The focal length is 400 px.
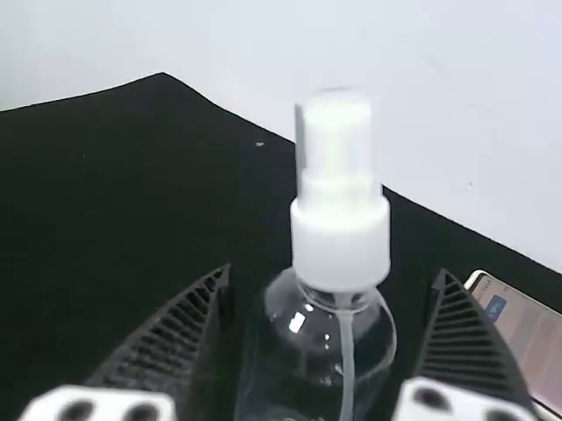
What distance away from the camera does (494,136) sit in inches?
11.98

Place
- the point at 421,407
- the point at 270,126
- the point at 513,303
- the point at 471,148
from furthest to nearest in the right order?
the point at 270,126 > the point at 471,148 > the point at 513,303 > the point at 421,407

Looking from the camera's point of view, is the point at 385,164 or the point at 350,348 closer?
the point at 350,348

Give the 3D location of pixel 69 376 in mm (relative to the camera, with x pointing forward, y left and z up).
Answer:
(174, 90, -75)

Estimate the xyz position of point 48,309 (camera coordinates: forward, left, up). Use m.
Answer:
(0.201, 0.114, -0.053)

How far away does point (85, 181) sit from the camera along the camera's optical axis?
289 millimetres

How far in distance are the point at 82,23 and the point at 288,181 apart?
38.2 cm

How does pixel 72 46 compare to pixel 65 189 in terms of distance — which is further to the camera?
pixel 72 46

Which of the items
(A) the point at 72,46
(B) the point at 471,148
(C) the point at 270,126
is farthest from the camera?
(A) the point at 72,46

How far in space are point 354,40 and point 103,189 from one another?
9.20 inches

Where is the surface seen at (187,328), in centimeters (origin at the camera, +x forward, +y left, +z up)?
(9.8, 2.2, -3.0)

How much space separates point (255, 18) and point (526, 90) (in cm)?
23.8

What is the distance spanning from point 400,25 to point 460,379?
0.977ft

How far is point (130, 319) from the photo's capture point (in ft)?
0.664

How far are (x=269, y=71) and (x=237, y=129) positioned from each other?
68mm

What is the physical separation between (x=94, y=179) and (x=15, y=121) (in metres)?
0.117

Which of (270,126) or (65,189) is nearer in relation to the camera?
(65,189)

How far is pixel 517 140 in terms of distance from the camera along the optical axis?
0.974 ft

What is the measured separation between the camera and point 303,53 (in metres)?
0.367

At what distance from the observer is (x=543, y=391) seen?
0.190 m

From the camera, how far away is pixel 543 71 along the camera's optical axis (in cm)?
27.5

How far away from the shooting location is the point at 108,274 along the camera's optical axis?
0.224m

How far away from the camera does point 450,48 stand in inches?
11.88
